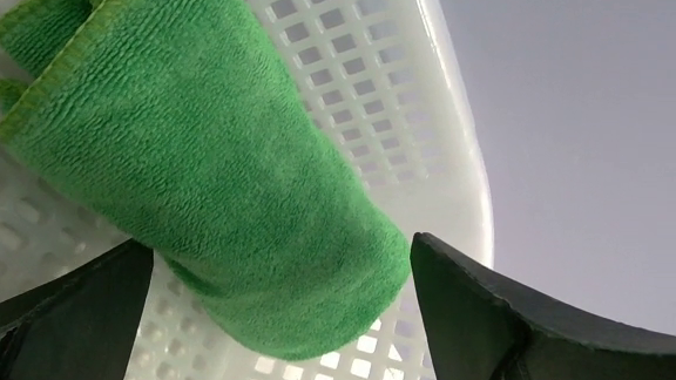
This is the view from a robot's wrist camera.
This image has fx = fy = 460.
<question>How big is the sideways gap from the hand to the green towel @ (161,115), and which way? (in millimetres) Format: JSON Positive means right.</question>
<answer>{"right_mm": -25}</answer>
